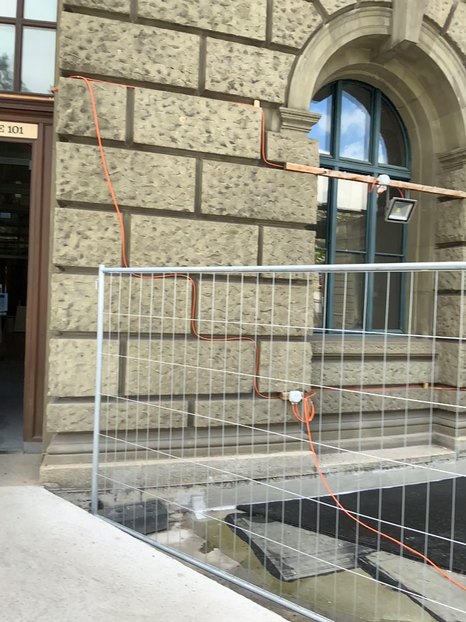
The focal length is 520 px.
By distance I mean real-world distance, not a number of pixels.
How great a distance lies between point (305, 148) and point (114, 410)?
2831 millimetres

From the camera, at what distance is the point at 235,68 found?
4.43 metres

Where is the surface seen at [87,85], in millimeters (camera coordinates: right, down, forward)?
(-1147, -1752, 4055)

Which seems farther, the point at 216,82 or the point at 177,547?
the point at 216,82

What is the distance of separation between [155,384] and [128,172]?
5.65 ft

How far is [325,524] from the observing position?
4090mm

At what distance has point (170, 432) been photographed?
4289mm

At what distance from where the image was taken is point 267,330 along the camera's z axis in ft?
14.9

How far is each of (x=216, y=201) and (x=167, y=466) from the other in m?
2.24

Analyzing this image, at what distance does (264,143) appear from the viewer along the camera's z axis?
178 inches

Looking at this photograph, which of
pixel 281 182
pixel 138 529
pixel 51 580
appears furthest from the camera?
pixel 281 182

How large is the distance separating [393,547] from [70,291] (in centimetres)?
307

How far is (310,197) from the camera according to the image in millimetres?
4688

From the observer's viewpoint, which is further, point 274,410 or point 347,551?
point 274,410

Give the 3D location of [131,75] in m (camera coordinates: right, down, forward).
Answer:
(-0.83, -1.87, 4.16)

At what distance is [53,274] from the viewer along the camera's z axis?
4.06m

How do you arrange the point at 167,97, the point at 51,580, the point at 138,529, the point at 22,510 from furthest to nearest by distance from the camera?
the point at 167,97
the point at 138,529
the point at 22,510
the point at 51,580

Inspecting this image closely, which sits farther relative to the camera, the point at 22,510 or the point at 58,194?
the point at 58,194

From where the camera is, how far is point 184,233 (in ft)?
14.2

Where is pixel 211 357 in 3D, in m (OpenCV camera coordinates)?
(-0.19, 0.41, 4.38)

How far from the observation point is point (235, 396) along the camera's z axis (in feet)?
14.6

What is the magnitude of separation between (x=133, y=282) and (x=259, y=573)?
2.31 meters

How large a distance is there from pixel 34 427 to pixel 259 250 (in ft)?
8.07
